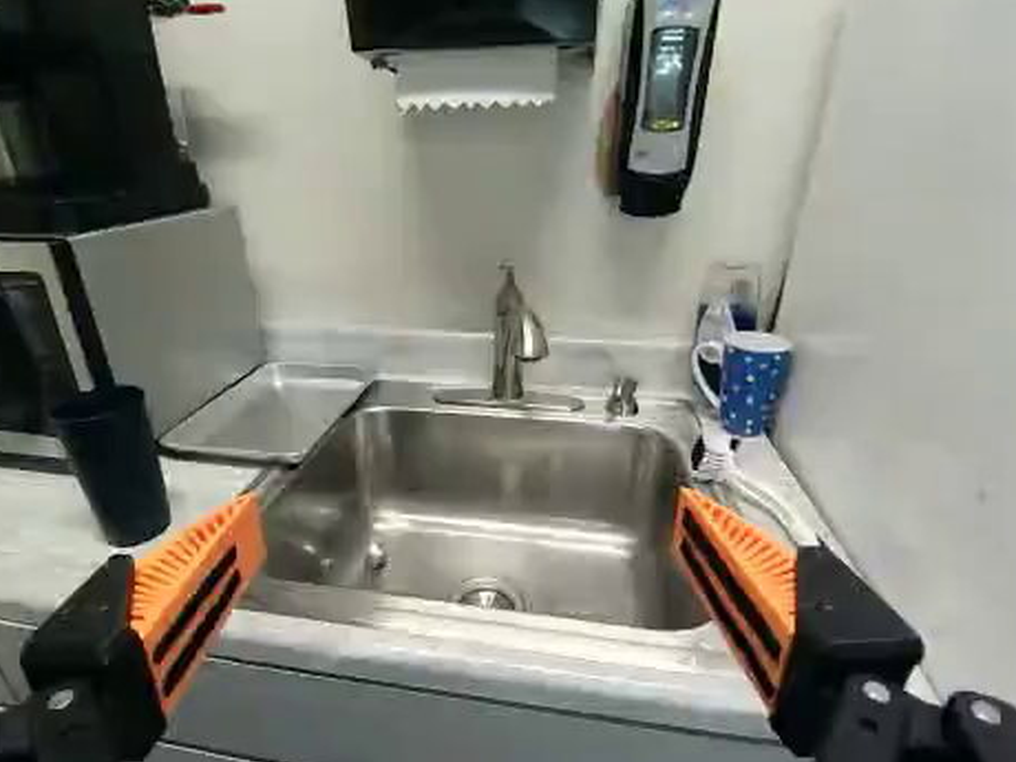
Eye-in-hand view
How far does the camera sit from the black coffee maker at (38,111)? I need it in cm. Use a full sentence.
Seen from the camera, the black coffee maker at (38,111) lies at a depth of 67.5 cm.

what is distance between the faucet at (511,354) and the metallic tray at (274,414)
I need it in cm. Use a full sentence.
The segment joining the faucet at (511,354) and the metallic tray at (274,414) has a length of 40.7 cm.

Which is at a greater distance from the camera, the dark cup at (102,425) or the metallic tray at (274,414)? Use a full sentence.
Depth comparison of the dark cup at (102,425) and the metallic tray at (274,414): the farther is the metallic tray.

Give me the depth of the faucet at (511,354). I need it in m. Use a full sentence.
The faucet at (511,354) is at a depth of 0.855 m.

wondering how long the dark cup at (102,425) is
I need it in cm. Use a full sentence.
The estimated length of the dark cup at (102,425) is 18.0 cm.

